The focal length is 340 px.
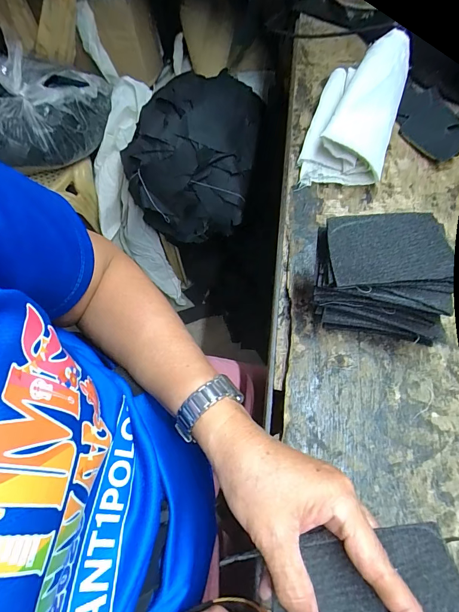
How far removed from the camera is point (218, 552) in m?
0.441

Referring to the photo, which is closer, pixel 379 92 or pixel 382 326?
pixel 382 326

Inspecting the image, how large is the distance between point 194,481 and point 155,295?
0.163 m

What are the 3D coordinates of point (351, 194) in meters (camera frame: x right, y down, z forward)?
(0.159, -0.145, 0.446)

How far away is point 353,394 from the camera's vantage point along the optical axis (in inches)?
14.01

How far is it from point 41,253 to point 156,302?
0.099 metres

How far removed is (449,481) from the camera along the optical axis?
323mm

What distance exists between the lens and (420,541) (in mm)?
204

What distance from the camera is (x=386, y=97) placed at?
427 mm

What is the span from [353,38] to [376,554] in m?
0.633

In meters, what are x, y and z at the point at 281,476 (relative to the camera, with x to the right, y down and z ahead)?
(0.032, 0.104, 0.210)

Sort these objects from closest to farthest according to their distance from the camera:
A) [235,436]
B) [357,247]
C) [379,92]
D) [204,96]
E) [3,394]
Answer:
[3,394]
[235,436]
[357,247]
[379,92]
[204,96]

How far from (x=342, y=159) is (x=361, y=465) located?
0.355m

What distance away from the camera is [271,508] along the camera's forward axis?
203 millimetres

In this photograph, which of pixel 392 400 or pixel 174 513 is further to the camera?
pixel 392 400

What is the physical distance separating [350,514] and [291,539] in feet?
0.123

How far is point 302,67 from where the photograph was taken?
0.515 metres

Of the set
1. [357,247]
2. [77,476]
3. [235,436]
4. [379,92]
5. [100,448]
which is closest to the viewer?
[77,476]

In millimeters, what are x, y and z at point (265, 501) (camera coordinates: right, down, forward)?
(21, 117, 205)

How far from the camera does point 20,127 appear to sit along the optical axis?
2.637 feet

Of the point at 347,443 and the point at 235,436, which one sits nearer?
the point at 235,436

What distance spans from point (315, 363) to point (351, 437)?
8.0 cm

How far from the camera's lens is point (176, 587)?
0.245 metres
